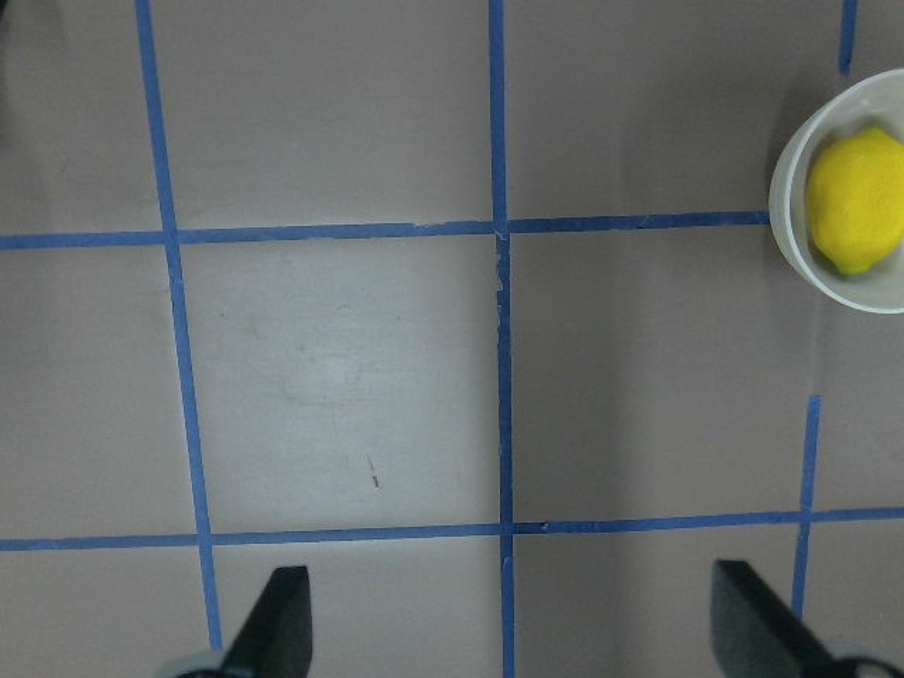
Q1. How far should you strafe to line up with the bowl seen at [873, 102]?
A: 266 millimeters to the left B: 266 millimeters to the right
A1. B

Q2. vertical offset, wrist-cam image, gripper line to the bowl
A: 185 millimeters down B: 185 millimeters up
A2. B

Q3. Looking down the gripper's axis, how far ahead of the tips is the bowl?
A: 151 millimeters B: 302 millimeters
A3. B

